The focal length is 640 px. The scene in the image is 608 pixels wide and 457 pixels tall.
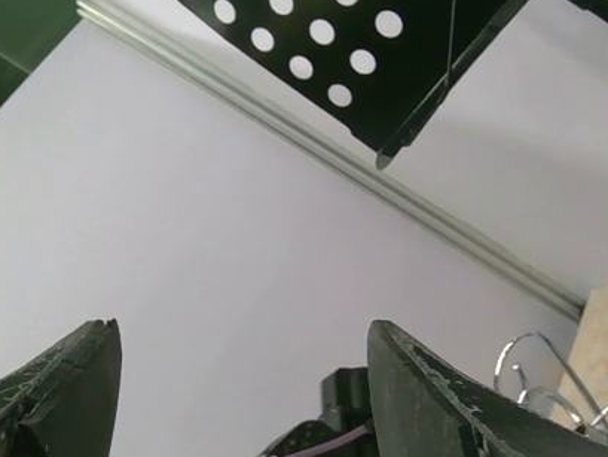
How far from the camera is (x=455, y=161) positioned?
3.140 ft

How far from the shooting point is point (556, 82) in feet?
2.548

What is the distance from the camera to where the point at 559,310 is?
1082 millimetres

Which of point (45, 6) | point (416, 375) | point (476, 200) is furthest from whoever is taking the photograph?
point (45, 6)

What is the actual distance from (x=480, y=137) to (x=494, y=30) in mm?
449

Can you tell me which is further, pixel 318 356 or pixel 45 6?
pixel 45 6

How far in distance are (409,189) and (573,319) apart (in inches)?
13.58

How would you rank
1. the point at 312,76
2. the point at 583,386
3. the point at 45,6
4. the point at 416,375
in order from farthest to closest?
the point at 45,6, the point at 583,386, the point at 312,76, the point at 416,375

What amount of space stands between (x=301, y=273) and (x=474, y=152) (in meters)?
0.302

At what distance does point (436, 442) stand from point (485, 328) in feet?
3.223

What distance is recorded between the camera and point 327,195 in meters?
1.030

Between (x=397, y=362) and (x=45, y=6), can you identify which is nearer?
(x=397, y=362)

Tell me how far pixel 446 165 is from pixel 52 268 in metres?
0.585

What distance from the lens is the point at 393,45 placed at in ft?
1.728

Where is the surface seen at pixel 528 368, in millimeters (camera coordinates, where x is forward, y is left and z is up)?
(1006, -343, -215)

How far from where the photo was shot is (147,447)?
0.818 metres

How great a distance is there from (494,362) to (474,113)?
394 mm

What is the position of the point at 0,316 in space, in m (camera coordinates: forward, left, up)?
(0.816, 0.400, -0.116)

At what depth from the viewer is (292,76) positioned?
0.592m

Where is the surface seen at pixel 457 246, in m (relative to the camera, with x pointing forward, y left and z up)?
(1.067, -0.247, -0.030)

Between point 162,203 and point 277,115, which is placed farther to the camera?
point 277,115

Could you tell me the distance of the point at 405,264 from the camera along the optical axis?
1030mm

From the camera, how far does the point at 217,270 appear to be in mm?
931
